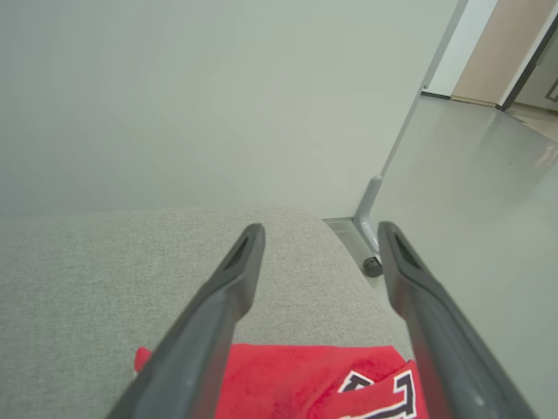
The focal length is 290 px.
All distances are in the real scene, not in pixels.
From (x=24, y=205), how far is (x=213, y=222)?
493mm

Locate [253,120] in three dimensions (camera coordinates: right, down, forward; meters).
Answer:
(-0.053, -0.194, 0.631)

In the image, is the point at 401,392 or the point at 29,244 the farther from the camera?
the point at 29,244

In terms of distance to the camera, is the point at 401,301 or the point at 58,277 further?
the point at 58,277

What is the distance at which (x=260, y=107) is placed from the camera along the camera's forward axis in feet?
2.02

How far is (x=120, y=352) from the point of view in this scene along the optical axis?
0.744ft

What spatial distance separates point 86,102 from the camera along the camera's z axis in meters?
0.52

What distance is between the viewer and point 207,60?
0.53 m

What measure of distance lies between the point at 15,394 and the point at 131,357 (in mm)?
70

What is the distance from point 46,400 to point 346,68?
2.102 feet

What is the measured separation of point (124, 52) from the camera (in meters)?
0.49

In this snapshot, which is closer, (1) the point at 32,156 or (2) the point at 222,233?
(2) the point at 222,233

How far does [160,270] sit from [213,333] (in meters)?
0.24

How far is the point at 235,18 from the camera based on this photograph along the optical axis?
49.4 cm

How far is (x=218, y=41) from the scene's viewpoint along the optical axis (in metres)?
0.51

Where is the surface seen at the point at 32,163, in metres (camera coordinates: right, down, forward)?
(-0.456, -0.085, 0.564)

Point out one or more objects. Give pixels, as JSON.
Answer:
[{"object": "garment", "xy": [310, 378]}, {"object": "grey floor", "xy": [490, 233]}]

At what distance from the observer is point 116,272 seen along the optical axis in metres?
0.28
